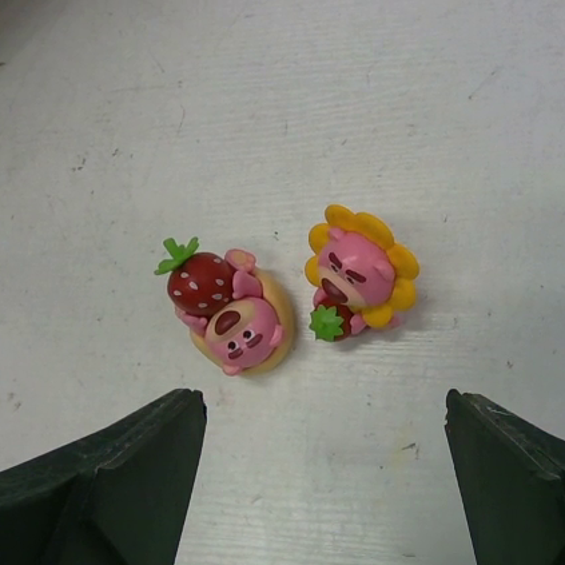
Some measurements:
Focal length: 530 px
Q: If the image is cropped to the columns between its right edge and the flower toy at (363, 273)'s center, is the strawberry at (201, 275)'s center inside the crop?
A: No
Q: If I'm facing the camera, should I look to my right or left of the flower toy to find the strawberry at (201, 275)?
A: Right
